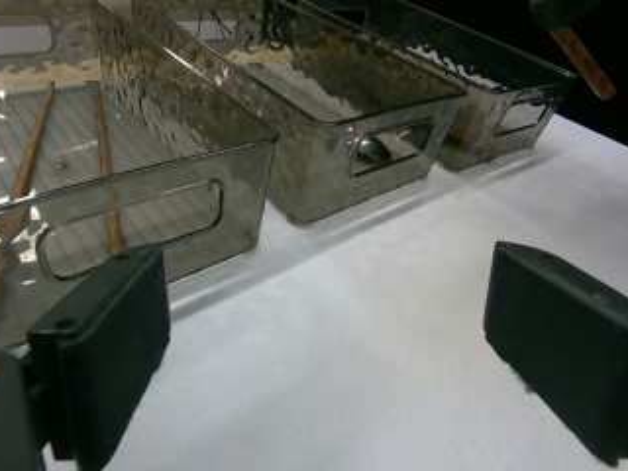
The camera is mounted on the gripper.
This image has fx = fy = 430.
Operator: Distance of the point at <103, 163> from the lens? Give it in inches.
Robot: Close to 11.5 inches.
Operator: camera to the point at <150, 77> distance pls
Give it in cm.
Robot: It's about 30.2 centimeters away.
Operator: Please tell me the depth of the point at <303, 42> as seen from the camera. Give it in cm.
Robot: Estimated at 45.9 centimeters.
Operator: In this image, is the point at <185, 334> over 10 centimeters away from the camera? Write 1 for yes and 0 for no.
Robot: 1
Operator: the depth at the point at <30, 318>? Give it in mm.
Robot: About 175 millimeters from the camera.
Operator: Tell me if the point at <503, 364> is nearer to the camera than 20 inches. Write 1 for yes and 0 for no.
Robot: 1
